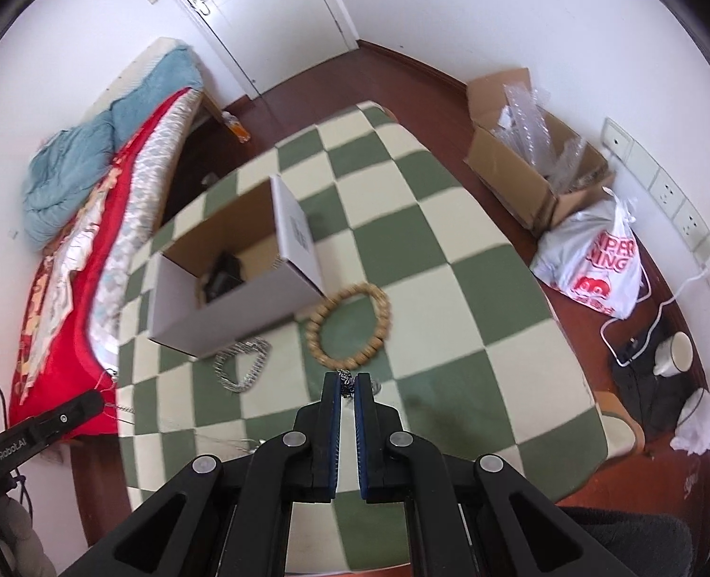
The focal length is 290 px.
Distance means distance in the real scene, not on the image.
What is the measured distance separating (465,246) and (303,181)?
0.726ft

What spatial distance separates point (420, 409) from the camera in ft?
0.65

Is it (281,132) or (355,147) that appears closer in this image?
(355,147)

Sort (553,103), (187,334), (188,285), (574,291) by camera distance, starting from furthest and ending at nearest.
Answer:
(553,103) > (574,291) > (188,285) > (187,334)

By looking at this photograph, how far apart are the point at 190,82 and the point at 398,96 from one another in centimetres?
123.7

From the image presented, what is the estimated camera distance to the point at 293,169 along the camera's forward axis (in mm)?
376

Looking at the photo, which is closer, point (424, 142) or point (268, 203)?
point (268, 203)

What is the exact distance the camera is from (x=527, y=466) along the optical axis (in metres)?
0.15

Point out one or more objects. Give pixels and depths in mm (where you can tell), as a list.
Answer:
- cup (675, 352)
- brown cardboard box (533, 174): 519 mm
- white plastic bag (595, 264): 426 mm
- silver chain bracelet (243, 363)

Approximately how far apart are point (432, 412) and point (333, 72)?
2023mm

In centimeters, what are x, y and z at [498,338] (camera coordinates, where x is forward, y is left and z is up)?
(20.1, -10.9, -3.6)

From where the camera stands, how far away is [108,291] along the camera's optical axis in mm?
446

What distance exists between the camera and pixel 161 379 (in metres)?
0.30

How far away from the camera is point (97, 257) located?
1.589ft

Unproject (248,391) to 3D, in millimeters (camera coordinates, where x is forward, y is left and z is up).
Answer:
(251, 101, -97)

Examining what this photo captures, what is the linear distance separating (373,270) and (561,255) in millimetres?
498

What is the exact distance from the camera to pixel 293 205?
281mm

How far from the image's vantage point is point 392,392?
0.690 ft
